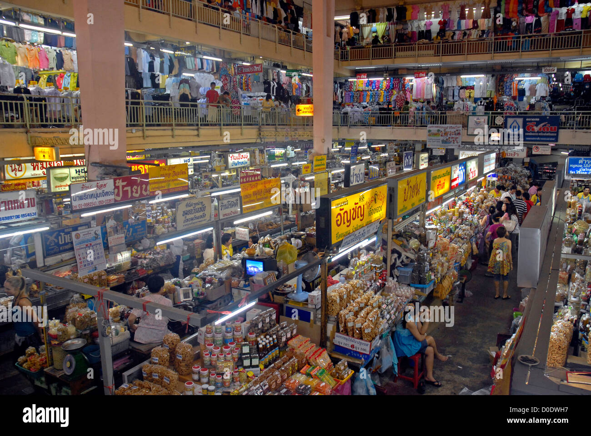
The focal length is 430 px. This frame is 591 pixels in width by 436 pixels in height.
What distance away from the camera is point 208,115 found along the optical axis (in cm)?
1608

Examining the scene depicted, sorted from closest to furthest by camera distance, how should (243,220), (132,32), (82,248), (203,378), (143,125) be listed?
1. (203,378)
2. (82,248)
3. (243,220)
4. (143,125)
5. (132,32)

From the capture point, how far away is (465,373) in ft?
22.9

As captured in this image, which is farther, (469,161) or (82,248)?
(469,161)

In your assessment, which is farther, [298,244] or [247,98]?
[247,98]

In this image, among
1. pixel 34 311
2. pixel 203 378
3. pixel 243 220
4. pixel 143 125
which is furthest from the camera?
pixel 143 125

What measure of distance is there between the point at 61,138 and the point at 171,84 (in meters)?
6.20

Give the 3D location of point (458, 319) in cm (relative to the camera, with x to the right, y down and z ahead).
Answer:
(338, 211, 896)

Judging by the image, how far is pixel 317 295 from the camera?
232 inches

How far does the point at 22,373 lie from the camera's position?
622cm

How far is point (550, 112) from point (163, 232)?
61.4 feet

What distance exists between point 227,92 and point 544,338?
16.9m

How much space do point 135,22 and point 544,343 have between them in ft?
47.0

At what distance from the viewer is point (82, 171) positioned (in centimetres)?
976

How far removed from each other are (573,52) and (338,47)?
39.5 feet

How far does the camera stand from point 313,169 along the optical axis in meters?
12.2

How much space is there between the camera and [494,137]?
18703 millimetres

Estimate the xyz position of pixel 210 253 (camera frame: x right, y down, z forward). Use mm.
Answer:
(-1909, 804, 9688)

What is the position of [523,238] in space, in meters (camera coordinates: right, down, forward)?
(1.92, 0.17, 3.63)

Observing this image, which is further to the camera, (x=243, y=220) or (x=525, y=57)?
(x=525, y=57)

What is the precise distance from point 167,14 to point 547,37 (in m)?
18.2

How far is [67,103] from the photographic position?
11.7 m

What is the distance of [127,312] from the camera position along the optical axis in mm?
6379
